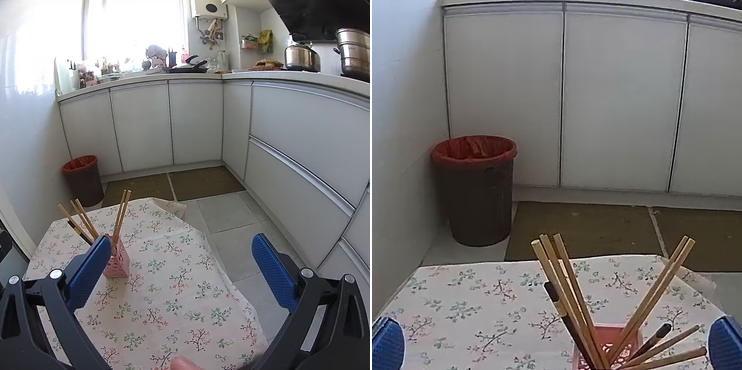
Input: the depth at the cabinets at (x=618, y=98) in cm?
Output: 119.4
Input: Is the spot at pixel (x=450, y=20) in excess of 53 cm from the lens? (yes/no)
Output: yes
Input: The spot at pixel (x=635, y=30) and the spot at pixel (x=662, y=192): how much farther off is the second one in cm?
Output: 23.9
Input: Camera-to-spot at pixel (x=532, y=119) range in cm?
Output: 124.3
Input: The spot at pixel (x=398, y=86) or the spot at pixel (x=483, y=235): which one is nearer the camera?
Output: spot at pixel (x=398, y=86)
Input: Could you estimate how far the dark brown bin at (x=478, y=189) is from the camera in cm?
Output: 105.3
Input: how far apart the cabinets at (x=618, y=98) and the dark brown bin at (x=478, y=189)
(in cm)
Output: 53.6
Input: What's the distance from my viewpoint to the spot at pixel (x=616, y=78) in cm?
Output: 116.6
